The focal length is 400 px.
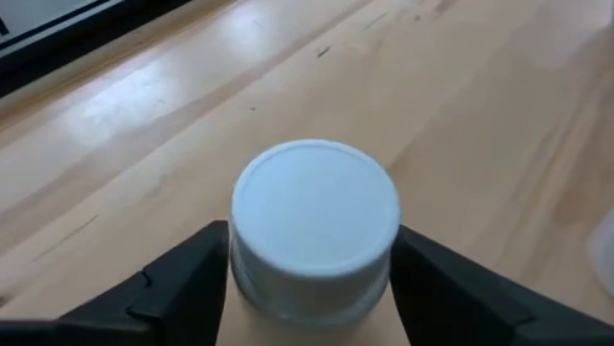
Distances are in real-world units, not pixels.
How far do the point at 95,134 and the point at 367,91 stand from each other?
0.143m

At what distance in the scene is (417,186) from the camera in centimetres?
17.9

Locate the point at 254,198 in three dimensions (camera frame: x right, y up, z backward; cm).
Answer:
(-1.2, -0.6, -8.7)

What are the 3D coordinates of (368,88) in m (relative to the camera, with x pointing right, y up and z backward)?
(0.033, 0.046, -0.221)

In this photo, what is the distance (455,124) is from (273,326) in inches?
5.87

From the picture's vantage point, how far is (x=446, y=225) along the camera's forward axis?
0.167 meters

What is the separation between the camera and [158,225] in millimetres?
161

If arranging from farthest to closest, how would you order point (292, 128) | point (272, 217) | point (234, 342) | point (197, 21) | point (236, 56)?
point (197, 21), point (236, 56), point (292, 128), point (234, 342), point (272, 217)

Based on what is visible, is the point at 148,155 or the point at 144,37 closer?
the point at 148,155

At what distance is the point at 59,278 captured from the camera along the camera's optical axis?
5.68 inches

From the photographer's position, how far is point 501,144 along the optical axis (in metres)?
0.197

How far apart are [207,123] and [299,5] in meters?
0.126

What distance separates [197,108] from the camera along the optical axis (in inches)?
8.12

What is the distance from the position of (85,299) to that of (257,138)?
0.332ft

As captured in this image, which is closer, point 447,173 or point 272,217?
point 272,217

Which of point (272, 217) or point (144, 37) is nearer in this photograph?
point (272, 217)

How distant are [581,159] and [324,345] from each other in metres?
0.160

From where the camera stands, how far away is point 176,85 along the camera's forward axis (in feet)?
0.716

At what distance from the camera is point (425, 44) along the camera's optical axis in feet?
0.813

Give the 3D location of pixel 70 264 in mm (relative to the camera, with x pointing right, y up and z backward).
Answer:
(-92, -36, -148)

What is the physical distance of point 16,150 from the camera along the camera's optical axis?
18.4 cm

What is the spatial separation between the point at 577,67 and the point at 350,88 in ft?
0.435

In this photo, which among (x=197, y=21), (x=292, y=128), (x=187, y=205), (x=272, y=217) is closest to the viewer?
(x=272, y=217)
